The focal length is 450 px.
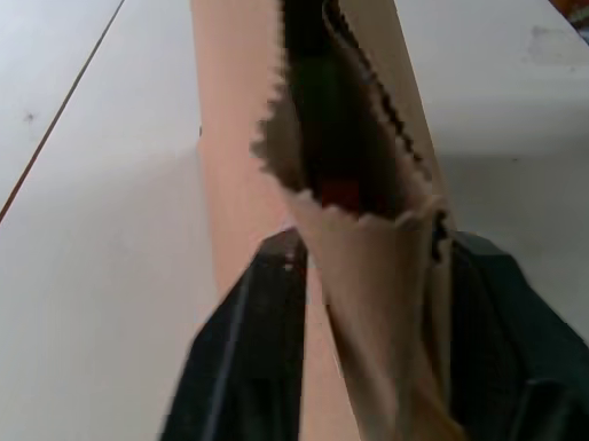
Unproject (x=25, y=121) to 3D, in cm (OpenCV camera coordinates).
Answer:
(-15.1, -5.6, 26.1)

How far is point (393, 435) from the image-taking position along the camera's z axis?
7.5 centimetres

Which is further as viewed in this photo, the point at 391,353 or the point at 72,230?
the point at 72,230

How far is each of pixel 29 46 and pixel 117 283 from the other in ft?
0.682

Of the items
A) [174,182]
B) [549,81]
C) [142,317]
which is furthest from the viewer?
[549,81]

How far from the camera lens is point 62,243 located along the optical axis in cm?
21.6

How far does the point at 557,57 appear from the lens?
0.328 meters

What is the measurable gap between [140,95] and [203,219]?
105mm

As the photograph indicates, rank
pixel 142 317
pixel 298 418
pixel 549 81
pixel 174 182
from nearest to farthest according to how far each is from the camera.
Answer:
pixel 298 418
pixel 142 317
pixel 174 182
pixel 549 81

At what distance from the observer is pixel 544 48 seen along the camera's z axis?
13.20 inches

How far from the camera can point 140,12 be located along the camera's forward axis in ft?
1.143

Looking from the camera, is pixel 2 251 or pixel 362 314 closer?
pixel 362 314

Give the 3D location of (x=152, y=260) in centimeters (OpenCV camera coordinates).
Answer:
(-6.4, 1.8, 20.9)

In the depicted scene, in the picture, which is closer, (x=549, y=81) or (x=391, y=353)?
(x=391, y=353)

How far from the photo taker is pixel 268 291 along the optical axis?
0.069 metres

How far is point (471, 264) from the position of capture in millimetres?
69

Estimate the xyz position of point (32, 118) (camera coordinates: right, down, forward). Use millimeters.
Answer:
(-149, -58, 264)

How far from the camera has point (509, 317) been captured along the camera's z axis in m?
0.062

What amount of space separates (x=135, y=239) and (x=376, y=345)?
0.557 feet

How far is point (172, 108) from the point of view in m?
0.273

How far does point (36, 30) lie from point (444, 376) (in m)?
0.363

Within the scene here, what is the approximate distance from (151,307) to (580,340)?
6.54 inches
